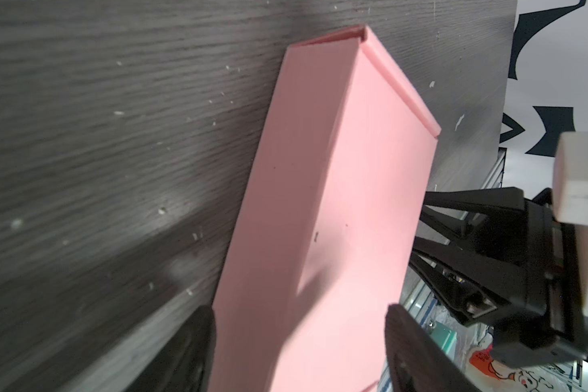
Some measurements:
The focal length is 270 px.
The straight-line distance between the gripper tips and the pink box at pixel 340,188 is 0.047m.
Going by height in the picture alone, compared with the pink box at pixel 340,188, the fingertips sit lower.
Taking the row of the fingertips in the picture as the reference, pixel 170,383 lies below it.
